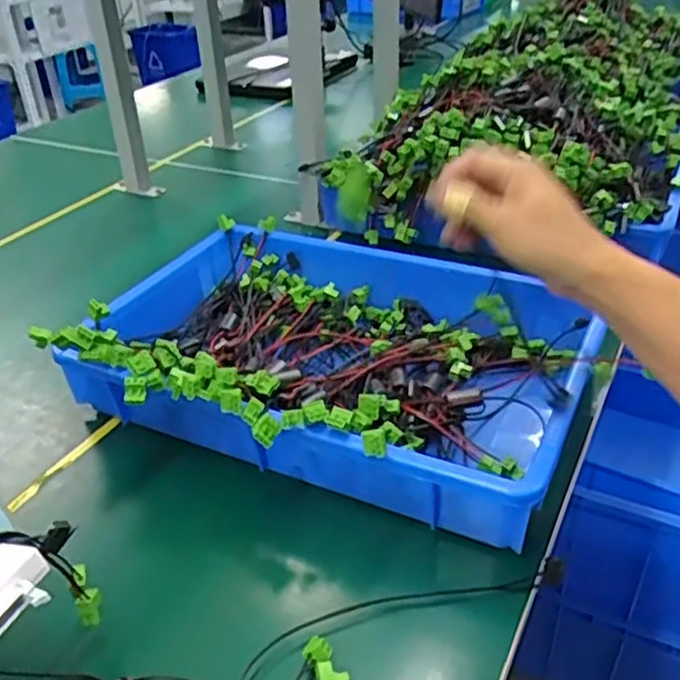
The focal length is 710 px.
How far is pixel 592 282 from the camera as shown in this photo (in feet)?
1.55

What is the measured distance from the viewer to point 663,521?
2.972 feet

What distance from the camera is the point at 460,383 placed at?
2.120 feet

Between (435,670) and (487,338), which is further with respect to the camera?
(487,338)

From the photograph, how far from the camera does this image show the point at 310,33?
2.972 ft

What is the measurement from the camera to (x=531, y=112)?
2.745 ft

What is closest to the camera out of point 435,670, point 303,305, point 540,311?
point 435,670

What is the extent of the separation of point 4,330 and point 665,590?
96.2 centimetres

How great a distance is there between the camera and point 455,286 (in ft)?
2.37

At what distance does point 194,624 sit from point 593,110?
30.96 inches

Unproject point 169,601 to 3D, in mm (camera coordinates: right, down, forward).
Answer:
(-126, 193, 515)

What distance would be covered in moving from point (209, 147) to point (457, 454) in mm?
894

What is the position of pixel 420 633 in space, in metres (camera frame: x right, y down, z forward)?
(0.052, 0.190, 0.454)

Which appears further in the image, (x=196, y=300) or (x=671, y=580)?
(x=671, y=580)

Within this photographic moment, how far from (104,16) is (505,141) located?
1.917 feet

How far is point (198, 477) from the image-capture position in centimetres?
58.5

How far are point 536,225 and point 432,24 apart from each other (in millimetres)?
1586

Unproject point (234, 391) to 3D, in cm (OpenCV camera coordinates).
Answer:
(-7.6, 3.7, 50.9)

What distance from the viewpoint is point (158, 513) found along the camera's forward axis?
566 mm

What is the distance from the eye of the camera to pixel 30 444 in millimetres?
630

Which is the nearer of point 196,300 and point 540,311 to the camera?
point 540,311

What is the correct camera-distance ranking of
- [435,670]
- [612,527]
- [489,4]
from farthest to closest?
[489,4], [612,527], [435,670]

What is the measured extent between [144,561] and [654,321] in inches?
15.85
